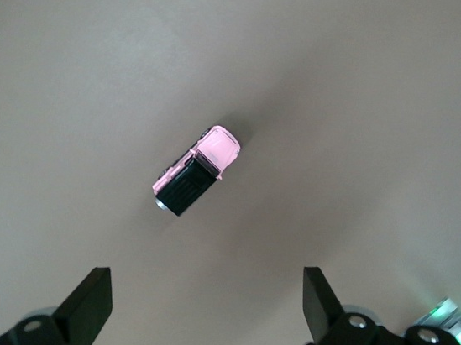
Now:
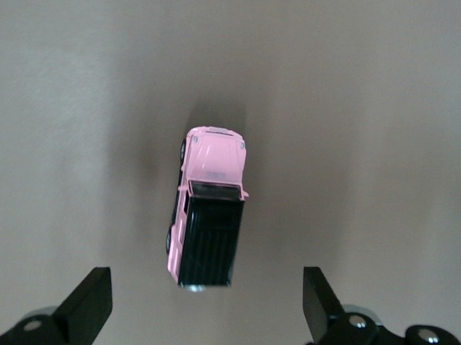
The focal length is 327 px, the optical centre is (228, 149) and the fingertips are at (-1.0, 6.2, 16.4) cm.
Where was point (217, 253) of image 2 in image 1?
[185, 196]
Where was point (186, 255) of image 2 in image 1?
[169, 185]
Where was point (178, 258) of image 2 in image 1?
[164, 184]
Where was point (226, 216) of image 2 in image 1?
[203, 180]
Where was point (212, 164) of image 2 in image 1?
[215, 150]
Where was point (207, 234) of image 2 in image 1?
[187, 182]
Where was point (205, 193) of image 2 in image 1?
[201, 161]
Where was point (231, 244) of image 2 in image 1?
[195, 196]
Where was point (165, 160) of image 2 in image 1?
[192, 131]
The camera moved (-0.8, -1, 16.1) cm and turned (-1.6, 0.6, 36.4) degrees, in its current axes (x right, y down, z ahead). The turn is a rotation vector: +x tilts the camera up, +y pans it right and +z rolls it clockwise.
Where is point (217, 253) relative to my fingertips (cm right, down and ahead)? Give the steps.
Match in image 1: (185, 196)
Lens distortion: small
Without the rotation = (185, 196) rotated by (1.6, -0.6, -36.4) degrees = (215, 205)
Disparity in y = 205 - 253 = -48 px
Pixels from centre = 205 - 149 = 56 px
Depth = (focal length * move down - pixels from centre * move ahead) / disparity = (327 * (-1) - 56 * 16.1) / (-48) = (-327 - 901.6) / (-48) = -1228.6 / (-48) = 25.6 cm
Right of the camera = (x - centre x) * depth / focal length = (217 - 228) * 25.6 / 327 = -0.9 cm
Down from the camera = (y - centre y) * depth / focal length = (253 - 149) * 25.6 / 327 = 8.1 cm
Offset = (right, down, depth) - fingertips = (-0.9, 8.1, 25.6) - (-1.0, 6.2, 16.4) = (0.1, 1.9, 9.2) cm
Would the fingertips close on that exact spot? no
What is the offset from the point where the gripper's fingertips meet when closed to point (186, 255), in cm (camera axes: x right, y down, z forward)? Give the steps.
Match in image 1: (169, 185)
Lens distortion: small
Without the rotation = (169, 185) rotated by (1.6, -0.6, -36.4) degrees = (196, 205)
Disparity in y = 205 - 255 = -50 px
Pixels from centre = 205 - 149 = 56 px
Depth = (focal length * move down - pixels from centre * move ahead) / disparity = (327 * (-1) - 56 * 16.1) / (-50) = (-327 - 901.6) / (-50) = -1228.6 / (-50) = 24.6 cm
Right of the camera = (x - centre x) * depth / focal length = (186 - 228) * 24.6 / 327 = -3.2 cm
Down from the camera = (y - centre y) * depth / focal length = (255 - 149) * 24.6 / 327 = 8.0 cm
Offset = (right, down, depth) - fingertips = (-3.2, 8.0, 24.6) - (-1.0, 6.2, 16.4) = (-2.2, 1.8, 8.2) cm
Would the fingertips close on that exact spot? no
